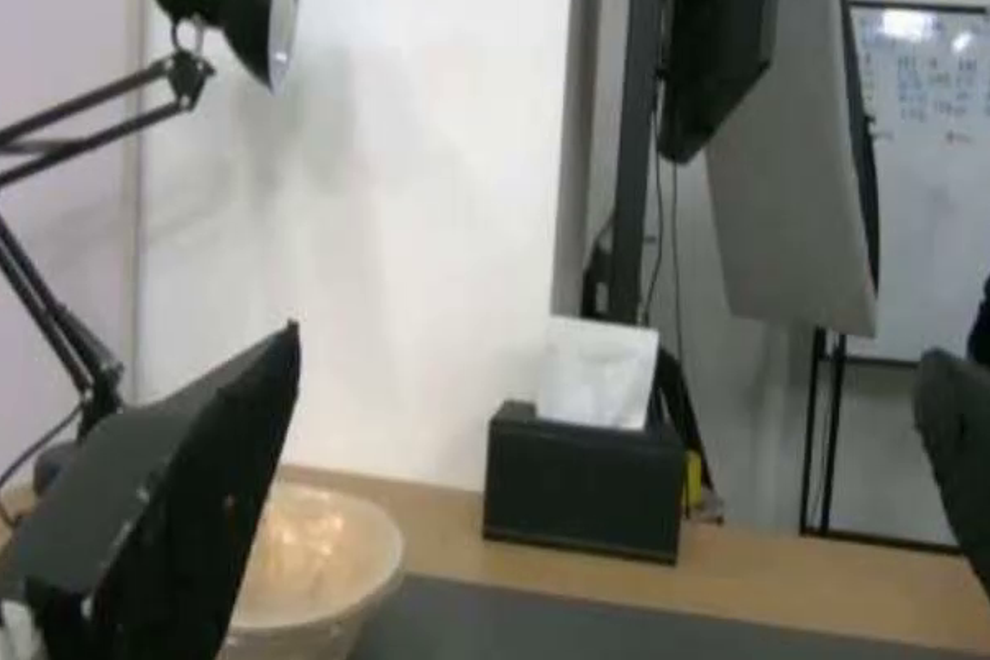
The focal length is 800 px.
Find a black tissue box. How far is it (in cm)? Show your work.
Position in the image: (568, 486)
Edges: (489, 468), (682, 495)
Size in the image = sqrt((682 - 489)^2 + (495 - 468)^2) = 195 px
Real size ≈ 19.3 cm
Distance = focal length * real size / size in the image = 800 * 19.3 / 195 = 79.2 cm
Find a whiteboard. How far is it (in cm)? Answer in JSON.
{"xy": [939, 68], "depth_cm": 260.8}
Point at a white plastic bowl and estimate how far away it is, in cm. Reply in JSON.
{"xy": [327, 549], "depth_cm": 59.0}
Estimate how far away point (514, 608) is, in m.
0.657
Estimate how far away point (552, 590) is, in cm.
69.5
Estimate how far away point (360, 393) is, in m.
0.982
